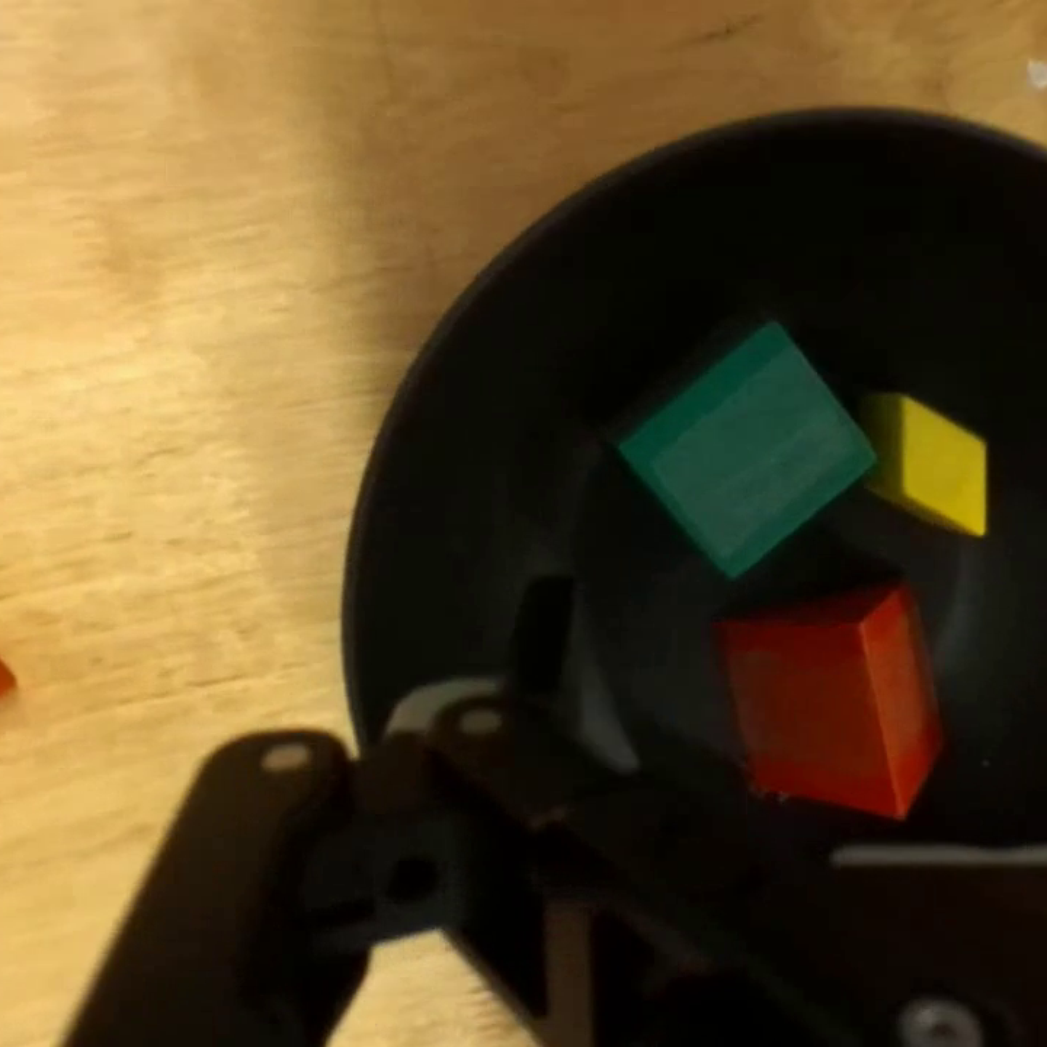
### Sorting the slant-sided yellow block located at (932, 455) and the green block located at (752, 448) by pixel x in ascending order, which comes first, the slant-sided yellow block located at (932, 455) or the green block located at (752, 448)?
the green block

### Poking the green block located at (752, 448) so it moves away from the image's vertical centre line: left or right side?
left

